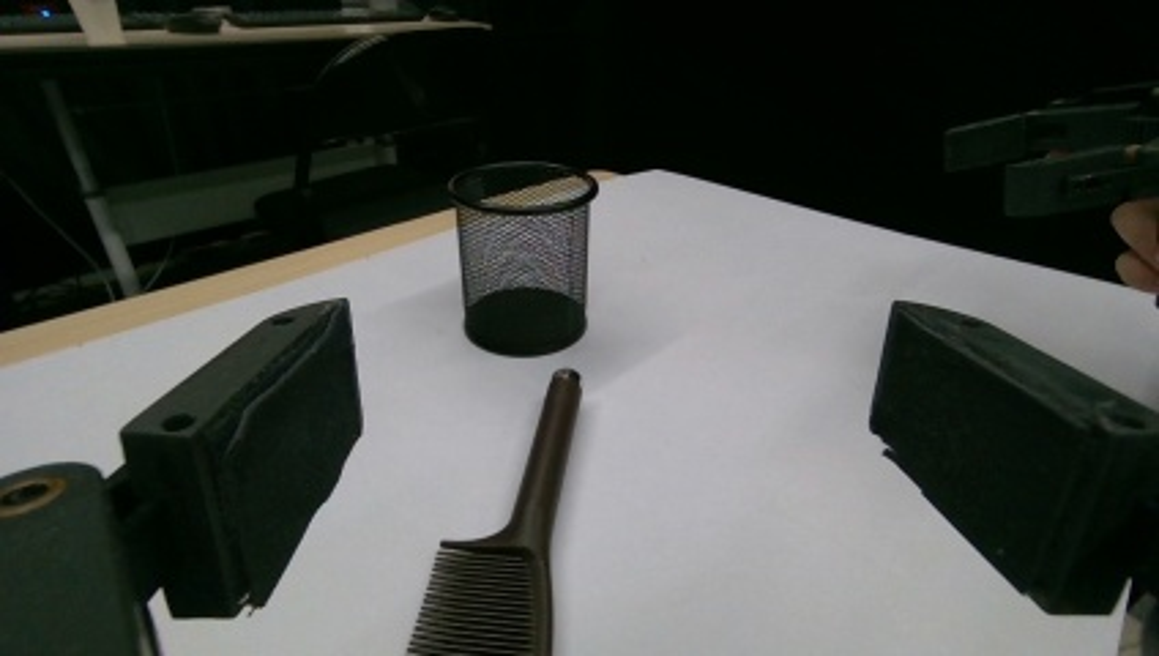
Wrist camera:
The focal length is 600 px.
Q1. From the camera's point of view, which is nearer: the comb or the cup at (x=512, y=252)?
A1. The comb.

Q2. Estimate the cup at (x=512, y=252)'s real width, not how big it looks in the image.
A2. About 75 mm.

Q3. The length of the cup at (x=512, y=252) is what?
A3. About 125 mm.

